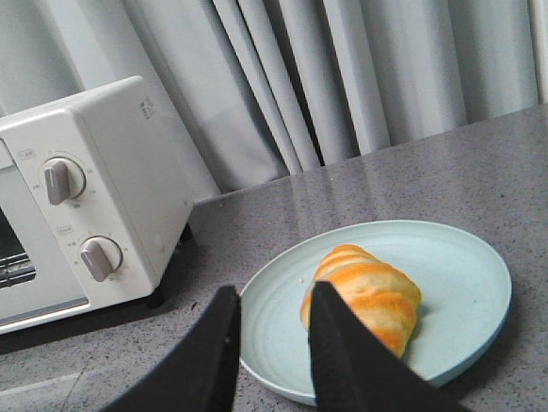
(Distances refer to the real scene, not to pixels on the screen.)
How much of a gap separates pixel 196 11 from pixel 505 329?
1.836 ft

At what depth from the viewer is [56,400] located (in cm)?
37.6

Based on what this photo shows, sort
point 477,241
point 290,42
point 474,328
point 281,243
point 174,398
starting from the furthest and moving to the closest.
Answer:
point 290,42 > point 281,243 > point 477,241 > point 474,328 > point 174,398

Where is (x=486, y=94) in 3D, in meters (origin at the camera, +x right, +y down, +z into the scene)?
(0.314, -0.164, 0.678)

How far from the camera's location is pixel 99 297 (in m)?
0.43

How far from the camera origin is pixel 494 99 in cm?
67.7

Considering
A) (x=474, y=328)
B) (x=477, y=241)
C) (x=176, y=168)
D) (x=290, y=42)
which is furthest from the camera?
(x=290, y=42)

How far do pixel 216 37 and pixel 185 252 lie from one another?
31.5 centimetres

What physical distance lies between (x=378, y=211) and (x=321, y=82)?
0.25m

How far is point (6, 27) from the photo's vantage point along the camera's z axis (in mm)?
660

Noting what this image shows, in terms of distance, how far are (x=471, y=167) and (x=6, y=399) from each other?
1.690 ft

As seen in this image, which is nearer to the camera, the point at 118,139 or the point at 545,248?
the point at 545,248

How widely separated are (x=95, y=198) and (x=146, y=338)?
0.13 metres

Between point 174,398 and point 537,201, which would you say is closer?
point 174,398

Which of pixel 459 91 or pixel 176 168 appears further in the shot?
pixel 459 91

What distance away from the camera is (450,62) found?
0.65 metres

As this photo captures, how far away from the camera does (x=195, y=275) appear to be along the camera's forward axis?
0.49 m

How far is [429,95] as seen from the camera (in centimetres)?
67.0

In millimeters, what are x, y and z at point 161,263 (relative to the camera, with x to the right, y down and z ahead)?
(-109, 55, 450)

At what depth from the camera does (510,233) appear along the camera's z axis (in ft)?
1.29

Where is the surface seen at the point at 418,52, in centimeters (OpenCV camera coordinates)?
(20.5, -21.8, 64.9)

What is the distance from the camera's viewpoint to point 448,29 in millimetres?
639

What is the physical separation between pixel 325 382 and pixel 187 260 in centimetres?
45.2
